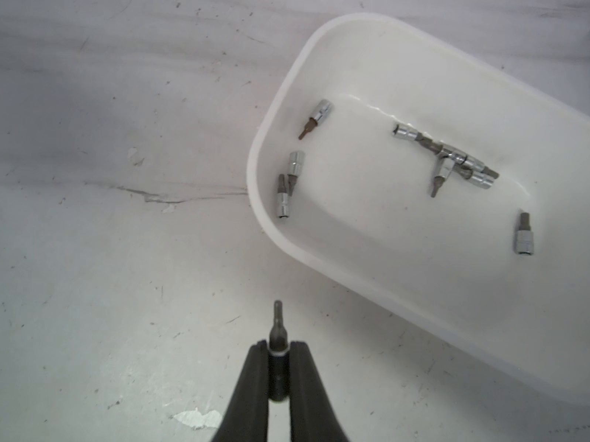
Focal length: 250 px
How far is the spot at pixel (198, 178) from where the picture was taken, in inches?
7.8 inches
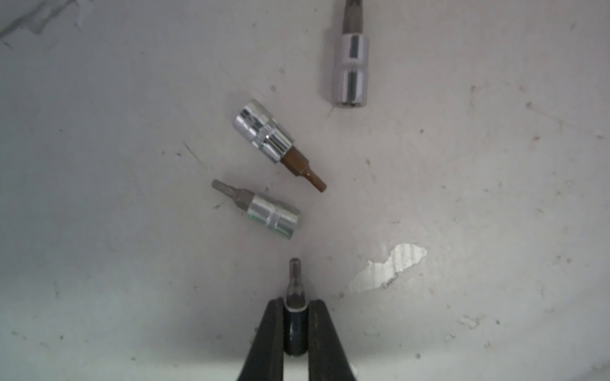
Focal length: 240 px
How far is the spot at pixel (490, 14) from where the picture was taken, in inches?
3.2 inches
